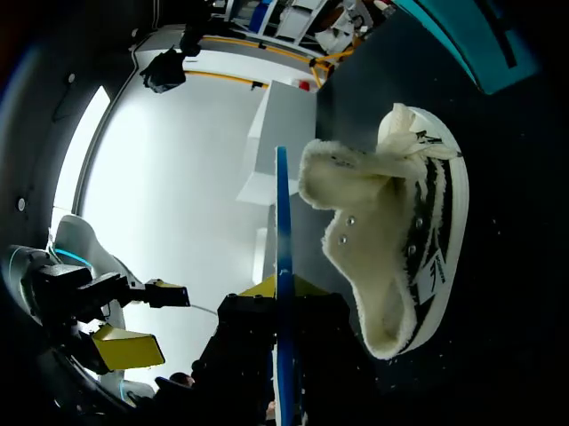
Query: The shoe at (400, 240) — depth? I need it in mm.
Result: 94mm
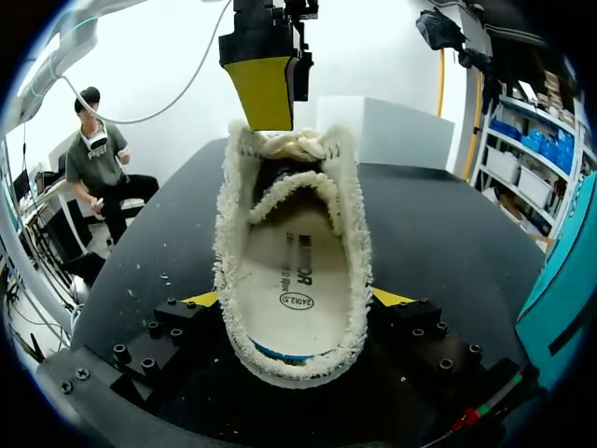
Query: The spot at pixel (445, 349) — depth? I need it in mm.
Result: 45mm
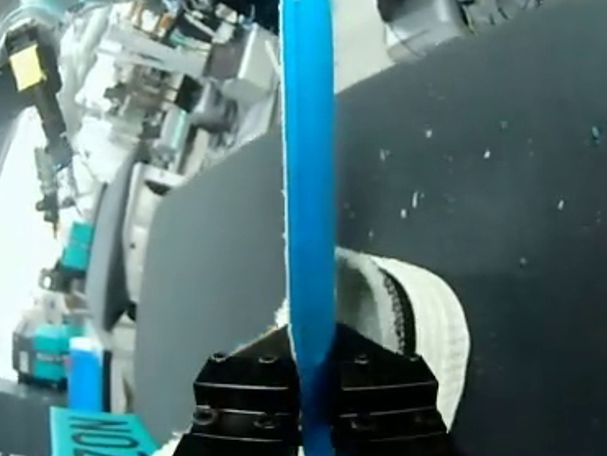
Query: The spot at pixel (454, 201) — depth? I need it in mm.
Result: 154mm
